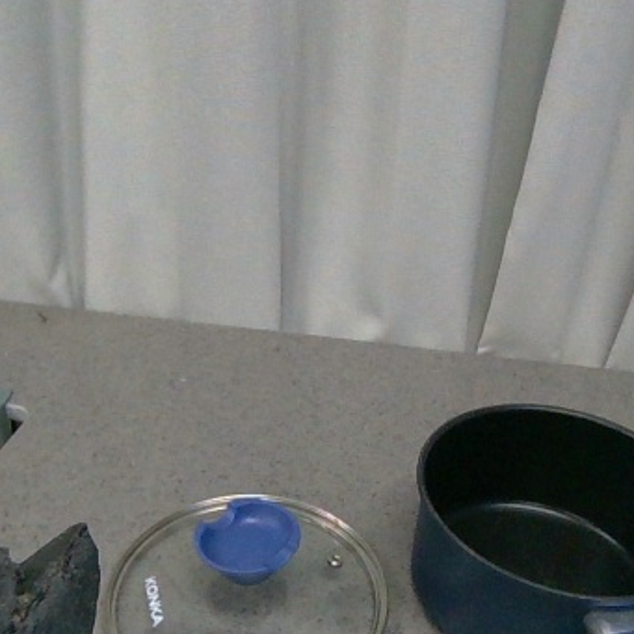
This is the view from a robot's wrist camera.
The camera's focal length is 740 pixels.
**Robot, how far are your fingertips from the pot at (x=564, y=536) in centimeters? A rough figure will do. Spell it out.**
forty-four centimetres

